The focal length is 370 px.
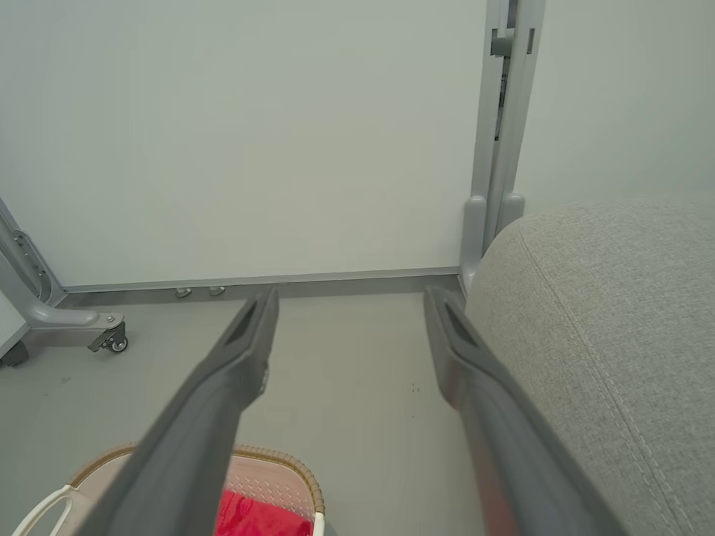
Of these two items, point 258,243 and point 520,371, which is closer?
point 520,371

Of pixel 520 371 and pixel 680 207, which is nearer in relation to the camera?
pixel 520 371

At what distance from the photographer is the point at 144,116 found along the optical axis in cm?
59.1

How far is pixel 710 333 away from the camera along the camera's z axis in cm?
23.0

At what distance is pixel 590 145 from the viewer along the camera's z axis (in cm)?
60.8

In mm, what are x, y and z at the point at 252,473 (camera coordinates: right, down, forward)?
(-116, 229, 398)

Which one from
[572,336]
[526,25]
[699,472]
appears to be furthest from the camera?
[526,25]

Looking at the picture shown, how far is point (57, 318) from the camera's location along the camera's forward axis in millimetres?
695

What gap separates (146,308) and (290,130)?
22.10 inches

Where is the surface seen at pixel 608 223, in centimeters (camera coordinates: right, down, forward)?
(23.3, -4.1, 34.7)

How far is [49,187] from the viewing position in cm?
66.5

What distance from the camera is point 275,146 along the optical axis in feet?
2.037

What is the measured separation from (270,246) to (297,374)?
26.0 centimetres

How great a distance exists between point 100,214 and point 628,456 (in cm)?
85.5

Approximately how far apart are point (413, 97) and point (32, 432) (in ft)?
2.830

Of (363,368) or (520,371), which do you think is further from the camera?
(363,368)

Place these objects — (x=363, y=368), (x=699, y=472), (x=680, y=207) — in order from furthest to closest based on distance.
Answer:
(x=363, y=368) → (x=680, y=207) → (x=699, y=472)

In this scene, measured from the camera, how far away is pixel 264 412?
592 millimetres

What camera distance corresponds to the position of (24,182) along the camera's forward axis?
25.90 inches

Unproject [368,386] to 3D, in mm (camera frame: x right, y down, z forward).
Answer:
(18, 200, 618)

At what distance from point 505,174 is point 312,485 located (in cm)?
56.0

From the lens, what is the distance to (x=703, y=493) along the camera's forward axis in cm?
17.4

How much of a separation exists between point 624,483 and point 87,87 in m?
0.806
